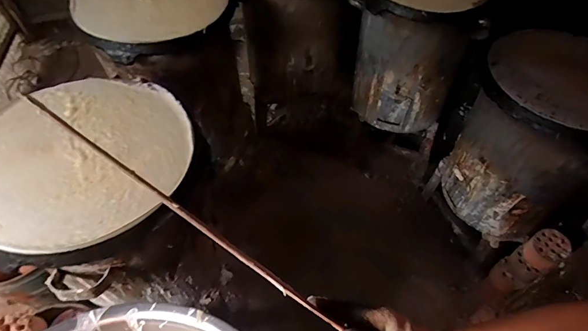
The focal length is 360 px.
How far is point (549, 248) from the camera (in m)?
1.016
